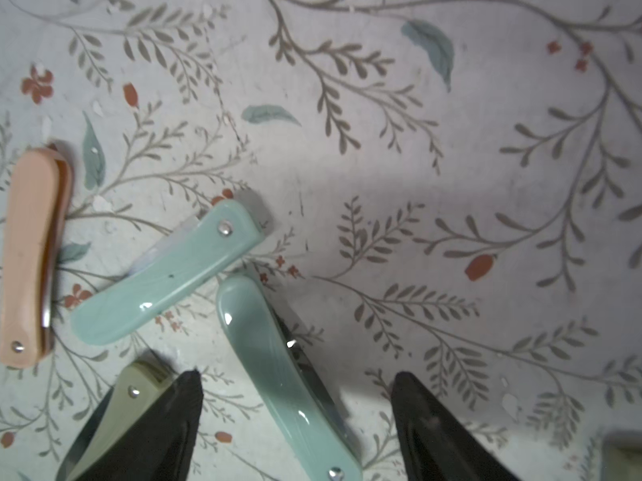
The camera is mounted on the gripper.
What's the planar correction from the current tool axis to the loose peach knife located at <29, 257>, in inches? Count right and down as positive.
(-5, -1)
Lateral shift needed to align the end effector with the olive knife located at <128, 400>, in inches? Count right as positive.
-3
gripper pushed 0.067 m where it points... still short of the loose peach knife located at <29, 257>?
nope
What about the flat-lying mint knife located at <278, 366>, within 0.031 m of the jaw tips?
yep
